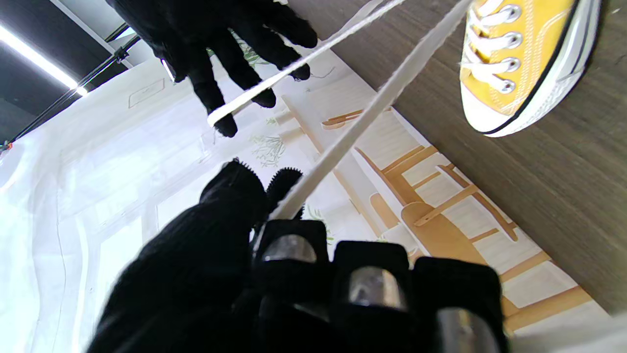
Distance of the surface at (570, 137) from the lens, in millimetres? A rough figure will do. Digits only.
206
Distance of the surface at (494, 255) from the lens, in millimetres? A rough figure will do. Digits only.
324
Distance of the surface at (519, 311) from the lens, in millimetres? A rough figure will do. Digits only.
293
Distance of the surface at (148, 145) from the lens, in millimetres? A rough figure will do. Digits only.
636
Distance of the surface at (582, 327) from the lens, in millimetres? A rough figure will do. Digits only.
267
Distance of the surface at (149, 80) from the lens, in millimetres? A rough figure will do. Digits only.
775
